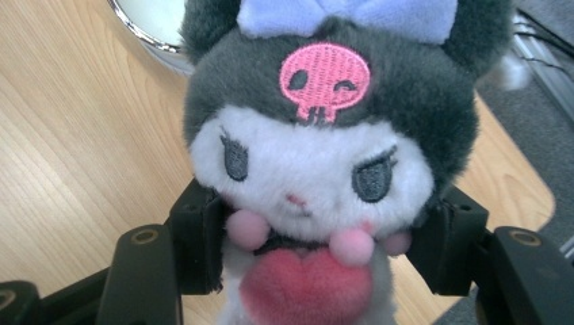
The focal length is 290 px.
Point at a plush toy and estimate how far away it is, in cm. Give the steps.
Location: (332, 119)
Edge pixels: (192, 162), (465, 162)
Span in pixels = 465 - 192 = 273 px
Actual span ~ 6.7 cm
Distance from the camera = focal length * actual span / span in pixels = 290 * 6.7 / 273 = 7.1 cm
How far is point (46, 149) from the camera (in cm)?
27.5
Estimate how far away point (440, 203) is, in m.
0.07
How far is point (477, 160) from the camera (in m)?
0.31
